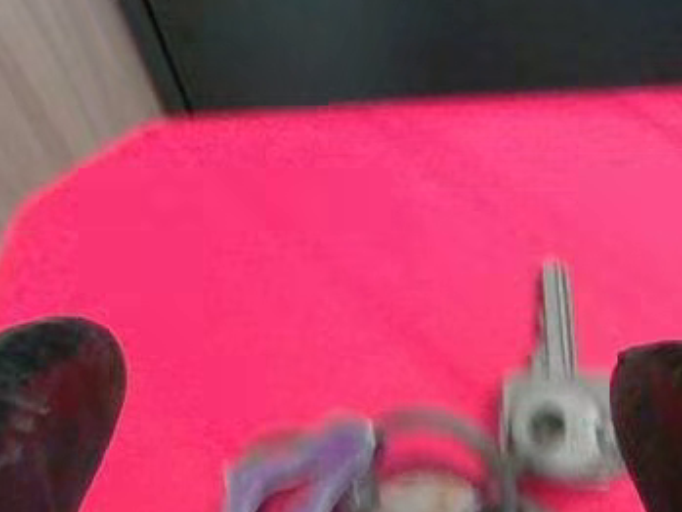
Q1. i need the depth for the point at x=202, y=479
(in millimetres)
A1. ~171 millimetres

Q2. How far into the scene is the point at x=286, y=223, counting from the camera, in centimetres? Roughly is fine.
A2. ~22 centimetres

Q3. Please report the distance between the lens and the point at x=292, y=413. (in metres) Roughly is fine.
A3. ~0.18 metres

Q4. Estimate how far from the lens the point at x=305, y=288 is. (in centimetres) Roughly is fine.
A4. ~20 centimetres

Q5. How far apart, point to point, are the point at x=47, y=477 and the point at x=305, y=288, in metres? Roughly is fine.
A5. ~0.13 metres

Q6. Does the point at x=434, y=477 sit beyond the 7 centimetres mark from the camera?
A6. yes

